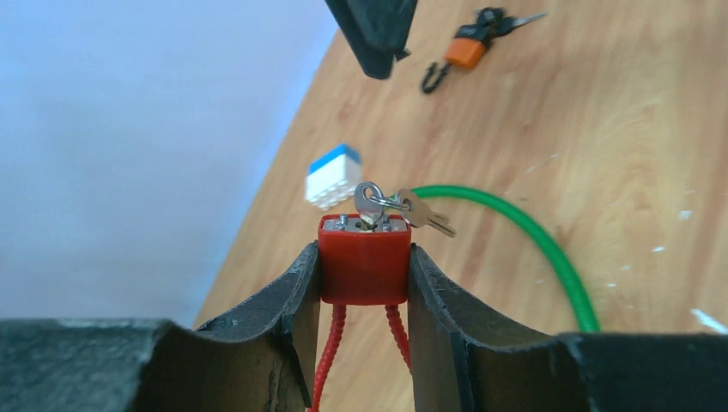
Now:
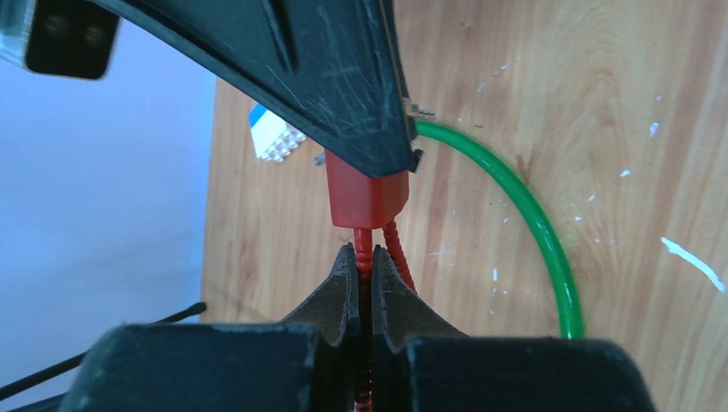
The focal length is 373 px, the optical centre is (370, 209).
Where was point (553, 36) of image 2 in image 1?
[599, 138]
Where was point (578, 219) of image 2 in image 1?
[611, 285]
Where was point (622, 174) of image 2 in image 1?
[656, 250]
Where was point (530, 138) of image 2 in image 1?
[571, 213]
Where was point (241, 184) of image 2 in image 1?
[276, 227]
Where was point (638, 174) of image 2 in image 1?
[671, 251]
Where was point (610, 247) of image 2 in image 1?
[642, 314]
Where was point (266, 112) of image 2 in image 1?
[329, 163]
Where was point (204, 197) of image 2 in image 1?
[232, 236]
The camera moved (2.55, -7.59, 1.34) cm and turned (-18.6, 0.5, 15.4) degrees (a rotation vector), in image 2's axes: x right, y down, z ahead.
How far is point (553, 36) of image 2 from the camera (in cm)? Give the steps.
Same point in image 1: (599, 138)
Lens distortion: small
Corrected for the turn = (599, 138) rotated by (18.6, -0.5, -15.4) degrees = (581, -70)
Parallax in y = -70 - 36 = -106 px
Pixels from centre = -70 - 209 = -279 px
Depth = (focal length * move down - pixels from centre * move ahead) / parallax = (373 * (-7.59) - (-279) * 1.34) / (-106) = (-2831.07 - (-373.86)) / (-106) = -2457.21 / (-106) = 23.2 cm
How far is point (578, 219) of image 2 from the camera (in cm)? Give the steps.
Same point in image 1: (611, 285)
Lens distortion: small
Corrected for the turn = (611, 285) rotated by (18.6, -0.5, -15.4) degrees = (605, 97)
Parallax in y = 97 - 219 = -122 px
Pixels from centre = 97 - 209 = -112 px
Depth = (focal length * move down - pixels from centre * move ahead) / parallax = (373 * (-7.59) - (-112) * 1.34) / (-122) = (-2831.07 - (-150.08)) / (-122) = -2680.99 / (-122) = 22.0 cm
